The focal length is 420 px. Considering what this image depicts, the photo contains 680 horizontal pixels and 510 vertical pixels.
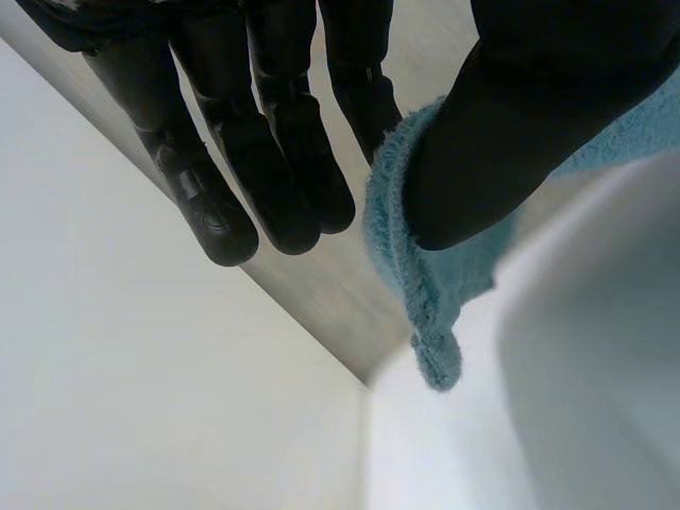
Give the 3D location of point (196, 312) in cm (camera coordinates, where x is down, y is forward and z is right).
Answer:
(6.4, 48.7, -16.9)

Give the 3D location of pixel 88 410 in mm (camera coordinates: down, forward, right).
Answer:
(122, 330, -201)

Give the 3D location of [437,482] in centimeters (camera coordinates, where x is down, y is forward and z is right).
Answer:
(21.3, 39.3, 9.1)

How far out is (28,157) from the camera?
48.7 cm

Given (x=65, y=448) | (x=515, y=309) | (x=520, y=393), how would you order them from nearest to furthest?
(x=65, y=448), (x=520, y=393), (x=515, y=309)

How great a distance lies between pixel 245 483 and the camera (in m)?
0.356

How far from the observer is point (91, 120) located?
625 millimetres

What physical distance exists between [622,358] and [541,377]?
0.075m

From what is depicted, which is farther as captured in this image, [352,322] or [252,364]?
[352,322]

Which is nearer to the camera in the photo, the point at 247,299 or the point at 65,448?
the point at 65,448

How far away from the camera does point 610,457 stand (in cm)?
28.2

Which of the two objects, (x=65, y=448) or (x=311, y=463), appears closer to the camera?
(x=65, y=448)

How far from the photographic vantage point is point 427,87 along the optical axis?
0.566 meters

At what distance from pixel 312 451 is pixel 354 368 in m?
0.235

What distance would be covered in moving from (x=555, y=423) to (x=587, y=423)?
28 mm

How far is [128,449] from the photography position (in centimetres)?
32.6

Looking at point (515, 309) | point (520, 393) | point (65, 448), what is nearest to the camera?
point (65, 448)

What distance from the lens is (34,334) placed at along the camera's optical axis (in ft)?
1.140

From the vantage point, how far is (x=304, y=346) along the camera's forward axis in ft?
2.015

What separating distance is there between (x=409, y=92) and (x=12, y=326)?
0.516m

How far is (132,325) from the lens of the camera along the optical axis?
16.41 inches

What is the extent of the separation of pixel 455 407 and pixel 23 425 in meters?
0.395

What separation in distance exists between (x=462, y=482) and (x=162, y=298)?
36.2cm
